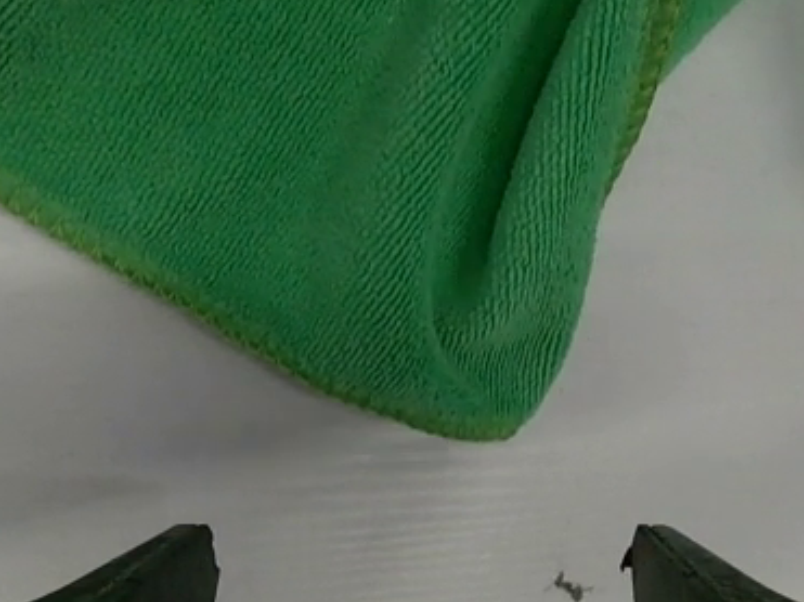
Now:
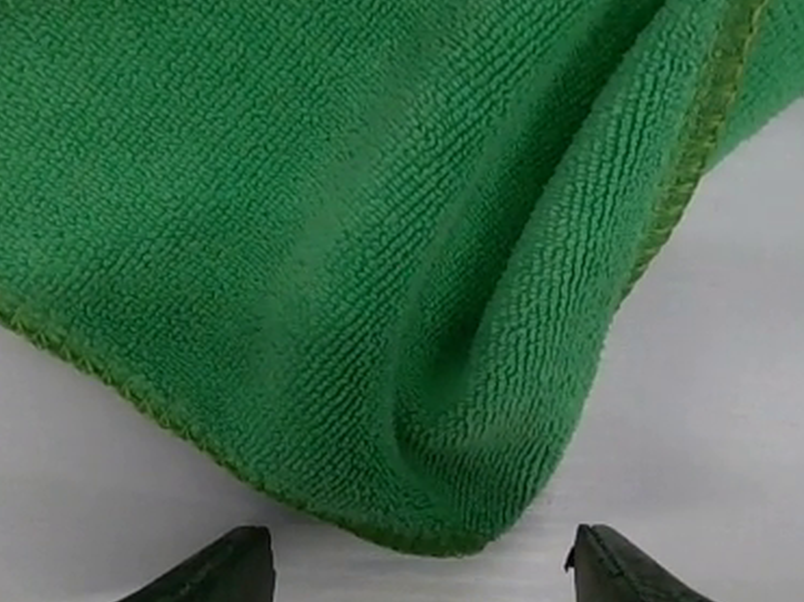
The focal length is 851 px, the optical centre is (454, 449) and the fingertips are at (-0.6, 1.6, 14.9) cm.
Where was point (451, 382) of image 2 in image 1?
[476, 281]
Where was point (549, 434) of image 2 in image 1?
[560, 319]
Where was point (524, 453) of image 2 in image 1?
[541, 340]
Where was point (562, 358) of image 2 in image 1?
[565, 248]
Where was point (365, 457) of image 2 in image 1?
[416, 348]
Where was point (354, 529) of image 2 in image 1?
[408, 419]
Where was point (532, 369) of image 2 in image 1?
[542, 258]
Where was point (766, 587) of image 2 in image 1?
[752, 457]
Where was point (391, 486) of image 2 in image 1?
[438, 373]
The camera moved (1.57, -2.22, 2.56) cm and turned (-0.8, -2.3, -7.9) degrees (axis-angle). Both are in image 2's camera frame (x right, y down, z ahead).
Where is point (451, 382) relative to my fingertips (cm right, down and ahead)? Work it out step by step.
Same point in image 1: (476, 281)
Lens distortion: small
Without the rotation = (476, 281) rotated by (0.8, 2.3, 7.9) degrees = (534, 275)
Parallax in y = 275 - 382 = -107 px
Pixels from centre = 275 - 449 = -174 px
Depth = (focal length · move down - pixels from centre · move ahead) / parallax = (851 · (-2.22) - (-174) · 2.56) / (-107) = (-1889.22 - (-445.44)) / (-107) = -1443.78 / (-107) = 13.5 cm
Right of the camera = (x - centre x) · depth / focal length = (451 - 454) · 13.5 / 851 = 0.0 cm
Down from the camera = (y - centre y) · depth / focal length = (382 - 449) · 13.5 / 851 = -1.1 cm
Offset = (right, down, depth) - fingertips = (0.0, -1.1, 13.5) - (-0.6, 1.6, 14.9) = (0.6, -2.7, -1.4) cm
If I closed now, would that point be between the fingertips? no
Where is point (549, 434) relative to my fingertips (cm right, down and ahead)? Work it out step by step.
Same point in image 1: (560, 319)
Lens distortion: small
Without the rotation = (560, 319) rotated by (0.8, 2.3, 7.9) degrees = (613, 324)
Parallax in y = 324 - 434 = -110 px
Pixels from centre = 324 - 449 = -125 px
Depth = (focal length · move down - pixels from centre · move ahead) / parallax = (851 · (-2.22) - (-125) · 2.56) / (-110) = (-1889.22 - (-320)) / (-110) = -1569.22 / (-110) = 14.3 cm
Right of the camera = (x - centre x) · depth / focal length = (549 - 454) · 14.3 / 851 = 1.6 cm
Down from the camera = (y - centre y) · depth / focal length = (434 - 449) · 14.3 / 851 = -0.3 cm
Offset = (right, down, depth) - fingertips = (1.6, -0.3, 14.3) - (-0.6, 1.6, 14.9) = (2.2, -1.9, -0.6) cm
If I closed now, would that point be between the fingertips? maybe
